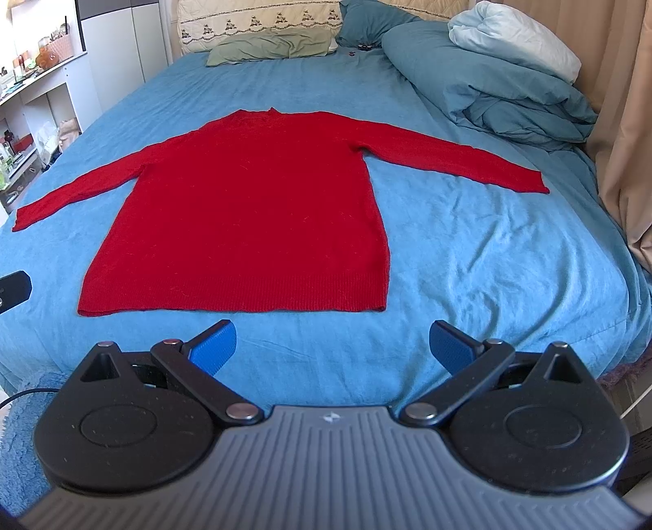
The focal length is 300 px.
<question>Report the depth value at point (x=297, y=358).
[1] 260 mm [2] 546 mm [3] 124 mm [4] 1146 mm</question>
<answer>1</answer>
<question>What's the z-distance of point (x=223, y=64) from the camera?
[1] 1166 mm [2] 2407 mm [3] 4969 mm [4] 565 mm</question>
<answer>1</answer>
<question>Straight-line distance, point (x=380, y=354) to point (x=353, y=52)?
[1] 2217 mm [2] 3224 mm [3] 1525 mm [4] 4687 mm</question>
<answer>3</answer>
<question>Is point (x=520, y=116) less than 300 mm away from where the picture was taken?
[1] Yes [2] No</question>
<answer>2</answer>
<question>Measure how far point (x=297, y=358) and point (x=520, y=116) are from each other.
[1] 467 mm [2] 1342 mm [3] 275 mm [4] 791 mm</question>
<answer>4</answer>
<question>Need depth of point (x=380, y=354) from the camera.
[1] 492 mm [2] 260 mm [3] 932 mm [4] 1765 mm</question>
<answer>2</answer>
<question>Depth of point (x=353, y=52) from the viewer?
[1] 867 mm [2] 1282 mm</question>
<answer>2</answer>
<question>Compute the norm of the vector from point (x=199, y=386) to point (x=564, y=259).
[1] 135 mm [2] 74 mm [3] 454 mm [4] 248 mm</question>
<answer>3</answer>
